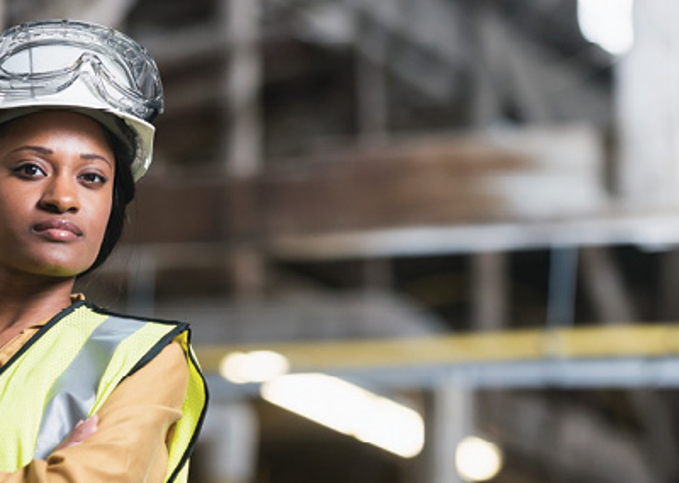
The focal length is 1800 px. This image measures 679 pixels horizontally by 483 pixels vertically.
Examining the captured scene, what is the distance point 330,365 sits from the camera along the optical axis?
8976 millimetres

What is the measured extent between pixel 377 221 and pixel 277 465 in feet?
29.4

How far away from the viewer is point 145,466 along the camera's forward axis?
1.98 m

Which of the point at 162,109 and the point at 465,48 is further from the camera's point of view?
the point at 465,48

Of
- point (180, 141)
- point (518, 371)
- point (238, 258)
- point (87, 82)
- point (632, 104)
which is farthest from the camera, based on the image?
point (180, 141)

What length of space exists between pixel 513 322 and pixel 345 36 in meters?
4.79

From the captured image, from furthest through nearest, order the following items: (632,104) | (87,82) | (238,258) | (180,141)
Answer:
(180,141)
(238,258)
(632,104)
(87,82)

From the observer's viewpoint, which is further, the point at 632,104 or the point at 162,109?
the point at 632,104

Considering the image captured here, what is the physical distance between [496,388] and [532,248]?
2.33m

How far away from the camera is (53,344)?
207 centimetres

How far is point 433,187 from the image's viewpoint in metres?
7.03

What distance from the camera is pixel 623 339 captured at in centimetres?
907

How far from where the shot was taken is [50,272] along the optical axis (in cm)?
212

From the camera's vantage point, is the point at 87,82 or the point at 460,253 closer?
the point at 87,82

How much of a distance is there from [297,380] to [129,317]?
6.84 m

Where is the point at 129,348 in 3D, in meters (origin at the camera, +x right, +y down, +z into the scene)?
(-0.24, 0.12, 2.04)

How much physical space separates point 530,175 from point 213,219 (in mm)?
1370

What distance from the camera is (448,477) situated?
31.6 ft

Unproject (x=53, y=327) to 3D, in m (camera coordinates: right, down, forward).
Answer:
(-0.34, 0.10, 2.10)

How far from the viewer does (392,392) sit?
10120 millimetres

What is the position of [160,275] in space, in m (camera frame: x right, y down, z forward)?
(-1.07, 0.20, 10.80)

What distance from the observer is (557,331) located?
28.0 ft

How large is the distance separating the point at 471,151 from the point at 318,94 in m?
4.95
